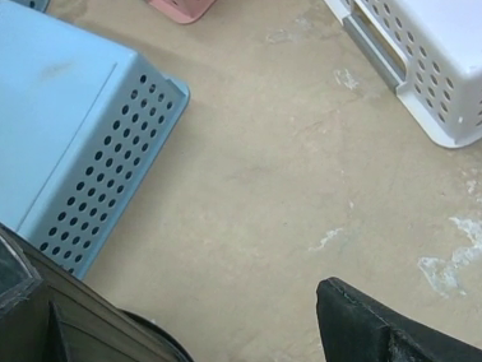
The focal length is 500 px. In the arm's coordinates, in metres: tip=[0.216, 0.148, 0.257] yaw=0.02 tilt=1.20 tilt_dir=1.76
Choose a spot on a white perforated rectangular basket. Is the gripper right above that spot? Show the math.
White perforated rectangular basket: at (466, 10)
Going straight down, the gripper lands at: (321, 336)
Offset right in the picture ≈ 0.115 m
Offset up in the picture ≈ 0.187 m
Picture right, in the arm's axes = (cos(yaw), sin(yaw)) = (cos(0.02), sin(0.02)) = (1.000, 0.020)
Picture up, in the arm's axes = (-sin(yaw), cos(yaw)) = (-0.020, 1.000)
Move = offset right × picture right + offset up × picture up = 0.115 × (1.000, 0.020) + 0.187 × (-0.020, 1.000) = (0.111, 0.189) m
New position = tip + move = (0.216, 0.148) + (0.111, 0.189) = (0.327, 0.337) m
Distance to move = √(0.111² + 0.189²) = 0.219 m
Lined up (within 0.02 m)? 0.219 ≥ 0.02, so no
